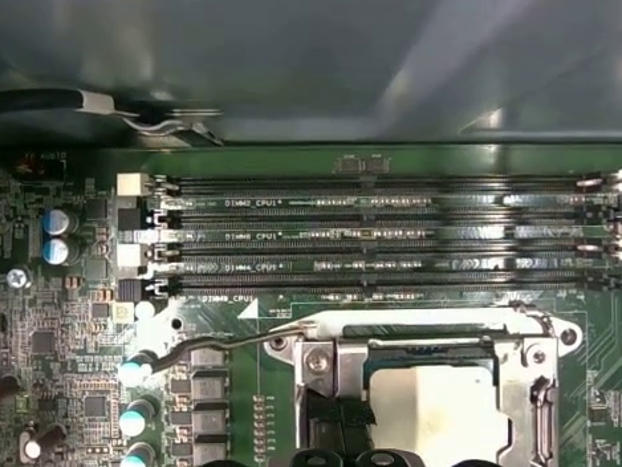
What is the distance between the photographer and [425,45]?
9.2cm

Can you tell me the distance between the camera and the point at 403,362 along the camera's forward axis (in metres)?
0.166

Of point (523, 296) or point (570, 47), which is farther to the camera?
point (523, 296)

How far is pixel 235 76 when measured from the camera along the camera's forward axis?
0.113 m

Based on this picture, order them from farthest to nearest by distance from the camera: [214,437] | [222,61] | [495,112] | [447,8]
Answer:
[214,437] → [495,112] → [222,61] → [447,8]

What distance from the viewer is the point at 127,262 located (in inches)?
5.95

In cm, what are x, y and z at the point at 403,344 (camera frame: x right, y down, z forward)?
(3.0, 3.5, 16.9)

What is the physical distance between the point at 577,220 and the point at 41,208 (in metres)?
0.174

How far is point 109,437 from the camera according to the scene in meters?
0.171

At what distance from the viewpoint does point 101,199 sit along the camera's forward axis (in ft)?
0.553

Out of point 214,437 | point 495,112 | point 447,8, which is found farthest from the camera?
point 214,437

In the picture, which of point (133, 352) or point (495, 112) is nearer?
point (495, 112)

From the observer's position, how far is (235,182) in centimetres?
16.9

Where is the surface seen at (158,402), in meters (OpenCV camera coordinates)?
(-0.050, 0.055, 0.171)

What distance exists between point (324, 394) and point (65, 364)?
0.276 feet

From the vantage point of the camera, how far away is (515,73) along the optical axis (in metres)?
0.103

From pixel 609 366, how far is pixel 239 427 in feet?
0.408

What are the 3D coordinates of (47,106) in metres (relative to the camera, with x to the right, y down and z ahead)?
(-0.059, -0.028, 0.115)

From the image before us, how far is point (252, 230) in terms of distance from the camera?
0.169 meters

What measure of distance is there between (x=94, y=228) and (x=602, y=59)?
0.484 feet

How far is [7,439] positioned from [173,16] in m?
0.154

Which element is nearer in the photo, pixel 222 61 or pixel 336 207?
pixel 222 61

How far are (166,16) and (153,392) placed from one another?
0.416 ft
